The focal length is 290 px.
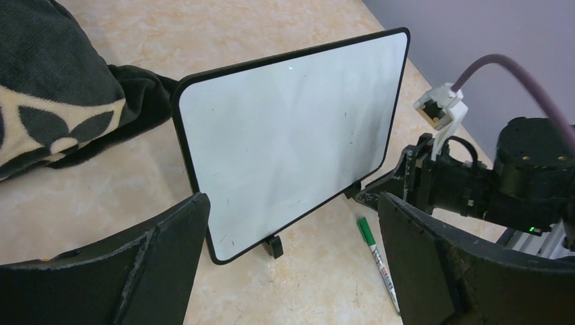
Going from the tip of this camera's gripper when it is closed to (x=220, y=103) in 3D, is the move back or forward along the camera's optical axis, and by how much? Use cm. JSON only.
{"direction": "forward", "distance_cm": 8.1}

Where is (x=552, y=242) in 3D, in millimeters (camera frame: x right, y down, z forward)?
(508, 157, 565)

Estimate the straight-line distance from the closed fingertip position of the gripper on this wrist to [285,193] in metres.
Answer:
0.187

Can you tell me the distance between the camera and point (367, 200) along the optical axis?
1.320 ft

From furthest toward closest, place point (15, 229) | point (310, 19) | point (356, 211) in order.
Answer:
point (310, 19), point (356, 211), point (15, 229)

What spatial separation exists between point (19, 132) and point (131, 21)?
28.6 cm

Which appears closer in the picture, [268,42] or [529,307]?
[529,307]

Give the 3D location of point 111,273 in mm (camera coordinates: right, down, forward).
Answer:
(-44, 27, 70)

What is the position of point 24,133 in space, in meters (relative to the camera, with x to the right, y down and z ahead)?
(-0.228, -0.025, 0.246)

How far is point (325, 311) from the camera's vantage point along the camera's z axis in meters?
0.363

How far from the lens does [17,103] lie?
23.5 centimetres

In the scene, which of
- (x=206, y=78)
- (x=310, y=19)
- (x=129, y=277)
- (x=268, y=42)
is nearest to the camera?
(x=129, y=277)

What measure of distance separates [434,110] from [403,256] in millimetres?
235

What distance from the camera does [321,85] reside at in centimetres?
29.4

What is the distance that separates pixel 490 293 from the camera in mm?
64

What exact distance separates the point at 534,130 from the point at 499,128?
1.664ft

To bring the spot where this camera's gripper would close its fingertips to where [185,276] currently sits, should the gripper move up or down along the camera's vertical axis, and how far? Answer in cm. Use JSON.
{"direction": "down", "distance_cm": 2.7}

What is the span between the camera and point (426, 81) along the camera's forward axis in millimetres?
699

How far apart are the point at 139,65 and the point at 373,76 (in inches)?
12.91

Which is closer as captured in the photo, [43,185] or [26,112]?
[26,112]

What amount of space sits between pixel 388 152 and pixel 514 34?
375 millimetres

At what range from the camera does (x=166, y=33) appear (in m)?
0.465

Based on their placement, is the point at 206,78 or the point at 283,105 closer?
the point at 206,78

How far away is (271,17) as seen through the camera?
0.585 metres

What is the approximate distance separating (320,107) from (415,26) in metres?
0.597

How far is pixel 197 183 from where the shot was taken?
25.0cm

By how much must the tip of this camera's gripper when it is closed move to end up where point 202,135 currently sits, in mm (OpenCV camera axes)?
(-71, -41, 82)
